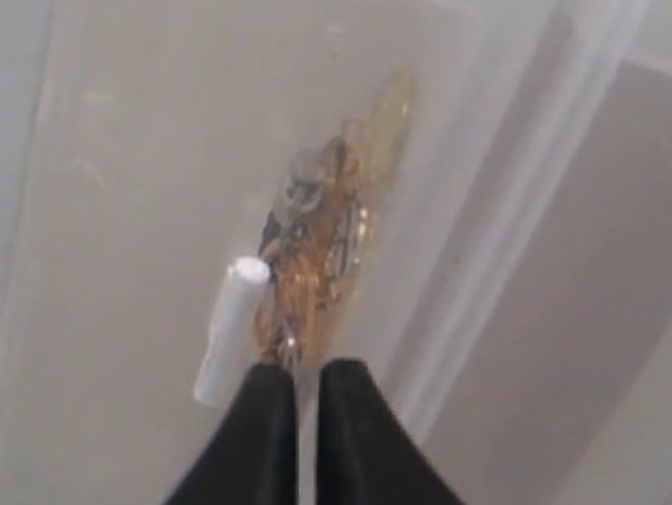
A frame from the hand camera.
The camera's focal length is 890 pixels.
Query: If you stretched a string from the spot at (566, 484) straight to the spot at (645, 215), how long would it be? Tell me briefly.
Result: Close to 7.1 cm.
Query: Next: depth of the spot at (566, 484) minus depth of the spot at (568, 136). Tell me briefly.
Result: Around 5.0 cm deeper.
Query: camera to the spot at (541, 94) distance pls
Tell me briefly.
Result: Roughly 15.3 cm from the viewpoint.
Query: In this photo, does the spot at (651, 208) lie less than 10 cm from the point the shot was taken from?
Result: No
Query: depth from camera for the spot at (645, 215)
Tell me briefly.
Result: Depth: 16.9 cm.
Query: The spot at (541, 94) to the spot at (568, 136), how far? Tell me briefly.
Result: Estimated: 1.0 cm.
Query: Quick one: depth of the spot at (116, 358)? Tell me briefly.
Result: Approximately 18.5 cm.
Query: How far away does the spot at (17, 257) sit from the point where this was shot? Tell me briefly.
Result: 15.5 cm, roughly.
